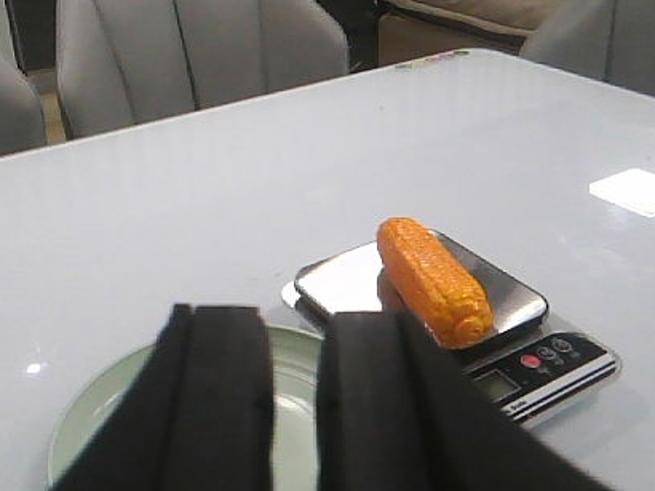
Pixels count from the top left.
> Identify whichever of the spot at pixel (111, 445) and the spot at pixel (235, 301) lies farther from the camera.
spot at pixel (235, 301)
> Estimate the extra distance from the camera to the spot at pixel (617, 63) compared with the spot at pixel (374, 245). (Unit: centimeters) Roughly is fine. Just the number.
56
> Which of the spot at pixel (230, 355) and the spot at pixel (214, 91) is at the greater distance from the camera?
spot at pixel (214, 91)
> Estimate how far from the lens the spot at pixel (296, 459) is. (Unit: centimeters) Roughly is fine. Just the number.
47
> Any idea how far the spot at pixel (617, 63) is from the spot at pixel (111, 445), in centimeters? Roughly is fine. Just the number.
122
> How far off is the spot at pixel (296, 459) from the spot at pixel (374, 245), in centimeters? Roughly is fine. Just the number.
20
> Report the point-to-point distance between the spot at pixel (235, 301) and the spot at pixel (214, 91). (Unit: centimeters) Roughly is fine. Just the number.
75
